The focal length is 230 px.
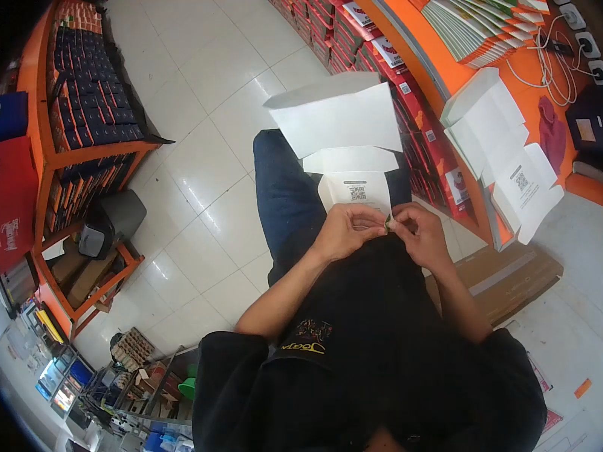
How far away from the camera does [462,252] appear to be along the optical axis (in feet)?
4.005

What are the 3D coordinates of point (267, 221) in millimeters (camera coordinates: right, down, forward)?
(-79, -11, 540)

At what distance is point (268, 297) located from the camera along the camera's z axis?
37.0cm

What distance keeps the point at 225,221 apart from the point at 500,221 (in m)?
1.229

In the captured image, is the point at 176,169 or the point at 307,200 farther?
the point at 176,169

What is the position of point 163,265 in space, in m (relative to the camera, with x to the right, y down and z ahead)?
(-1.000, 0.270, 1.430)

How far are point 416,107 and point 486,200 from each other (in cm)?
24.5

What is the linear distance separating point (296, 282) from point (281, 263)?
156 mm

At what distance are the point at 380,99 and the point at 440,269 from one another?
255 mm

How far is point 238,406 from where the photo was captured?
0.222 metres

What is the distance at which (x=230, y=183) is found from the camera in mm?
1177

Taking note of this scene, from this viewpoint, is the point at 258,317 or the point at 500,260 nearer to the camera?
the point at 258,317

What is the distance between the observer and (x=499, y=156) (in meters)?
0.283

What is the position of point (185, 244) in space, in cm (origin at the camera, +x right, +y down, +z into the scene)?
(-74.9, 11.4, 135.8)

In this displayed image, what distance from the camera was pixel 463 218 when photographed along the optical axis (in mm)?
476

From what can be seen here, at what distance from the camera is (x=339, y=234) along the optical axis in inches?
14.09

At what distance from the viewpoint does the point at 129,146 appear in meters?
0.883

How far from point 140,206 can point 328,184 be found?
142.1 centimetres

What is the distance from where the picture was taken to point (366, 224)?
0.405 m

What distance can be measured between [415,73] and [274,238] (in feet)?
1.474
